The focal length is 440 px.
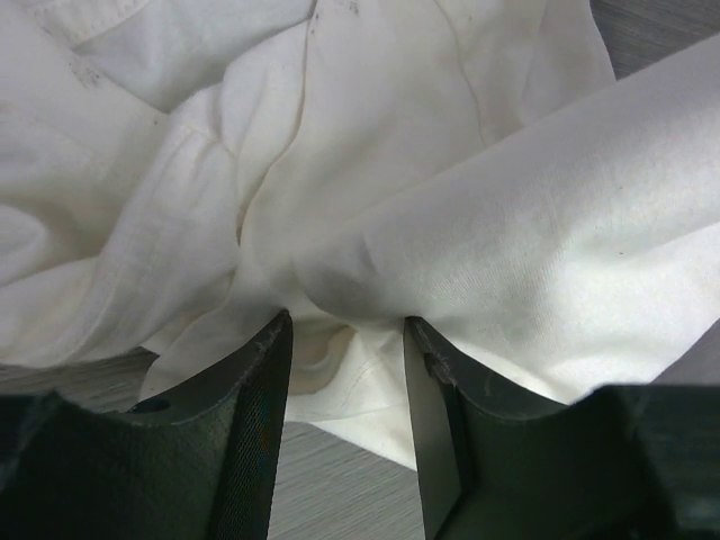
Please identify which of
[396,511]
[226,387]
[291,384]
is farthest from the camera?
[396,511]

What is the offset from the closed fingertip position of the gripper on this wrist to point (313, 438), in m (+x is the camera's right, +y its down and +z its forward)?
(-0.016, 0.048, 0.027)

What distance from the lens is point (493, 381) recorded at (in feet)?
0.297

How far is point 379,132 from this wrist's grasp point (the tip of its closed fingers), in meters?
0.072

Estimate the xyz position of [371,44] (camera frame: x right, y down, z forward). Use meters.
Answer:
(0.004, -0.083, 0.159)

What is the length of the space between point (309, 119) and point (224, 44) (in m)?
0.034

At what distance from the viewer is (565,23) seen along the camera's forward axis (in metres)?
0.203

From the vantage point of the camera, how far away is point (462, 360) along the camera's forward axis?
104 mm

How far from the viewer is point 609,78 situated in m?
0.211

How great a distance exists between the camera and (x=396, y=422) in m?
0.184

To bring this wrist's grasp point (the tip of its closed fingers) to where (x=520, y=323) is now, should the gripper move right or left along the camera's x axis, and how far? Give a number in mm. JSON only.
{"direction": "right", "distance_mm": 58}

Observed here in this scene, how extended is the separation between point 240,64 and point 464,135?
0.093 m

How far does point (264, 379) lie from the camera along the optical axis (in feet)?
0.351

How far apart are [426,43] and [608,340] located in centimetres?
13.3

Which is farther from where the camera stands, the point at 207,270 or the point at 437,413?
the point at 207,270

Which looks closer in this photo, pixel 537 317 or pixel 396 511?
pixel 537 317

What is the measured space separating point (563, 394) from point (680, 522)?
0.548 ft

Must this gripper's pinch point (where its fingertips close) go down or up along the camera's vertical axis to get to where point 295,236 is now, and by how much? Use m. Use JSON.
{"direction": "up", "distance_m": 0.030}

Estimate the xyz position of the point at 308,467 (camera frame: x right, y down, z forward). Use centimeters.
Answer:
(-2.1, 7.8, 17.7)

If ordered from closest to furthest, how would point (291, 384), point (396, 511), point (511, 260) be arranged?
point (511, 260) → point (291, 384) → point (396, 511)

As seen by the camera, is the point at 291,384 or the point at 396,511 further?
the point at 396,511

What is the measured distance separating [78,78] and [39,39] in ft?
0.036

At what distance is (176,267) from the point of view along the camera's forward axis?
125 mm

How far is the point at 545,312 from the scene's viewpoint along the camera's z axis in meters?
0.145

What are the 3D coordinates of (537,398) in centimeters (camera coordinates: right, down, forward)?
(3.2, 2.3, 8.1)

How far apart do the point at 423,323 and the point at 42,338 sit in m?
0.105

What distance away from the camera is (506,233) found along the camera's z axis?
0.127m
